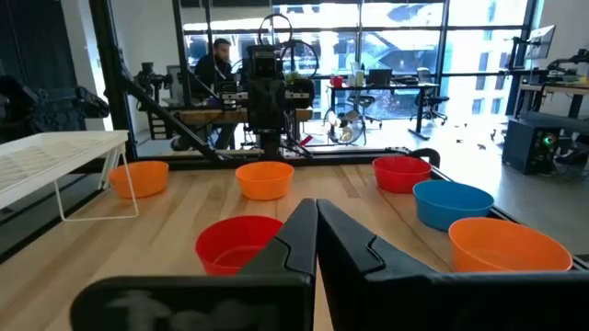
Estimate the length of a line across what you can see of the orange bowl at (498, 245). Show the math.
Actual size: about 12.1 cm
Opposite edges: (451, 245), (560, 245)
Size in the image = 560 - 451 = 109 px
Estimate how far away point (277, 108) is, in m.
0.60
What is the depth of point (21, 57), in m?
3.09
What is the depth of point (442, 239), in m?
0.44
